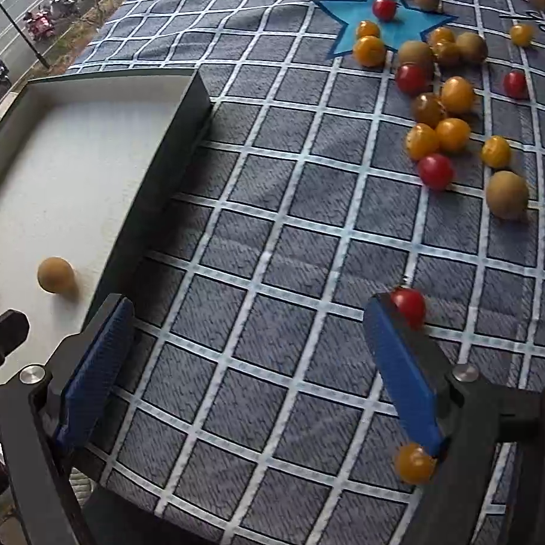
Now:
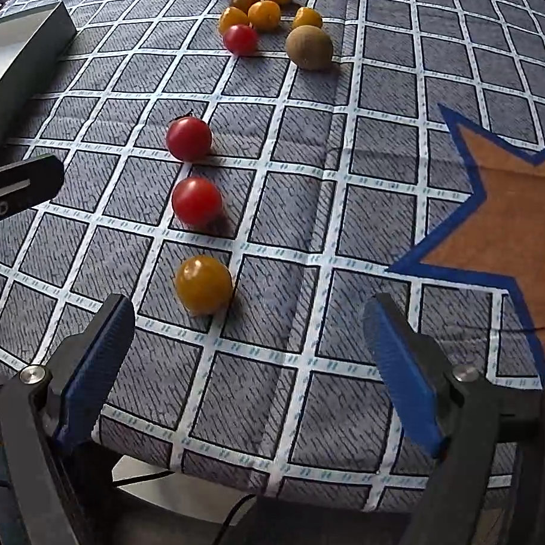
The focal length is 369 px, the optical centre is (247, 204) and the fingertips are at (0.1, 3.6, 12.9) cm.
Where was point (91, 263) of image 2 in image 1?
[295, 431]
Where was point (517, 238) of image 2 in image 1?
out of view
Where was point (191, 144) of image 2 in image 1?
[409, 317]
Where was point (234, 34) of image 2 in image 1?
[432, 167]
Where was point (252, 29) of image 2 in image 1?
[447, 157]
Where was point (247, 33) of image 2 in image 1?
[444, 166]
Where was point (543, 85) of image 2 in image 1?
out of view
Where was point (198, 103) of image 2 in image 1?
[398, 252]
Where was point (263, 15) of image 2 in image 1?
[456, 139]
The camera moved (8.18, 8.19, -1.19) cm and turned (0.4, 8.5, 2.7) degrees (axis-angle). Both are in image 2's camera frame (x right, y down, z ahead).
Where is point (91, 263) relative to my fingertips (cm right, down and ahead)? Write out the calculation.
Same point in image 1: (295, 431)
Lens distortion: too large to triangulate
Depth by eye ~ 16.7 cm
Right of the camera ~ -7.6 cm
Down from the camera ~ 2.9 cm
Offset = (right, down, depth) - fingertips = (-7.6, 2.9, 16.7) - (0.1, 3.6, 12.9) = (-7.7, -0.7, 3.8) cm
Between the fingers? no
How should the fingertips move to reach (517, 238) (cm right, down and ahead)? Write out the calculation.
Same point in image 1: out of view, so can't triangulate
Depth by eye ~ 13.9 cm
Right of the camera ~ 12.7 cm
Down from the camera ~ 1.6 cm
Offset = (right, down, depth) - fingertips = (12.7, 1.6, 13.9) - (0.1, 3.6, 12.9) = (12.6, -2.0, 1.0) cm
Between the fingers? no
